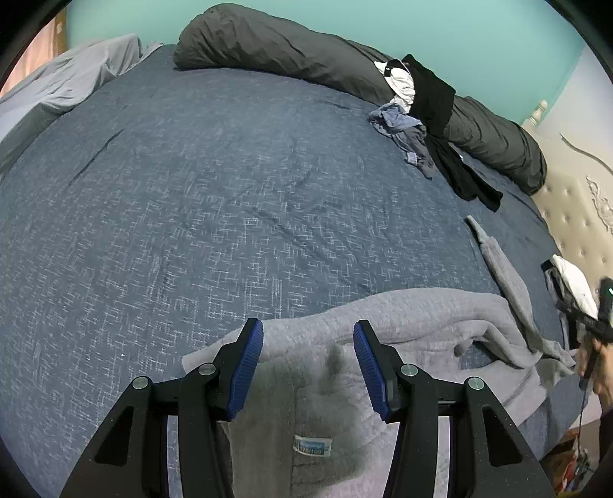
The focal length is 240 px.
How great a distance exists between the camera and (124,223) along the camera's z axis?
0.726 ft

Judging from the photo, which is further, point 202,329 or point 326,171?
point 326,171

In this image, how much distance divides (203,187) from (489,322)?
439 mm

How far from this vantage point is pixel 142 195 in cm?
24.9

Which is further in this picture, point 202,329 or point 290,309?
point 290,309

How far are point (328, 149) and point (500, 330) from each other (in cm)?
42.8

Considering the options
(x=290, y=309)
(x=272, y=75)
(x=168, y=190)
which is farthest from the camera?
(x=272, y=75)

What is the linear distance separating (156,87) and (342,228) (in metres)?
0.632

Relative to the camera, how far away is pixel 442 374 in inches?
8.89

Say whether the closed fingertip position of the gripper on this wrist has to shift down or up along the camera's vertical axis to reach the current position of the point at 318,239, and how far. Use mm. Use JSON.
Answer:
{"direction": "up", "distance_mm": 57}

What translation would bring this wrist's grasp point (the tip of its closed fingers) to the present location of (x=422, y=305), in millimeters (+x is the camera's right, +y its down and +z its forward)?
(115, 13, 84)

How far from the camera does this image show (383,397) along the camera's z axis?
66mm

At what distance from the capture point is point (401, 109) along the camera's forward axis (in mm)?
510

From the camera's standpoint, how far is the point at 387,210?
365 mm

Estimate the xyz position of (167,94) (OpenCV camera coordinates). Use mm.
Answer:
(-352, -408, 398)

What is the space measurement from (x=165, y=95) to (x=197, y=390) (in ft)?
2.109

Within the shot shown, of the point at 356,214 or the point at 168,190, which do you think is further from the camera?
the point at 356,214

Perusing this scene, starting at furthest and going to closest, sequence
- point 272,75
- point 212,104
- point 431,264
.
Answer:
point 272,75
point 212,104
point 431,264

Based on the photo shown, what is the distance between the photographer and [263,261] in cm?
25.6

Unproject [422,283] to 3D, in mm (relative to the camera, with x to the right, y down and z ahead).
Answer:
(165, 37, 310)

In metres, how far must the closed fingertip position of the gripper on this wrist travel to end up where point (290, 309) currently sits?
0.110

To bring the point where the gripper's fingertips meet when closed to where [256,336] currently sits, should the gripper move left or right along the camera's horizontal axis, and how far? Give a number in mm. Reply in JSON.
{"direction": "left", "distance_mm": 23}

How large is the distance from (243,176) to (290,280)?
0.170 m

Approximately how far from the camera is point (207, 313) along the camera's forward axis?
0.683 feet

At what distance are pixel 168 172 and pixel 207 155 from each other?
0.070 meters

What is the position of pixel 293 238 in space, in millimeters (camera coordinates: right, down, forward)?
(-18, -23, 283)

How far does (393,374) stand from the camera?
0.072 meters
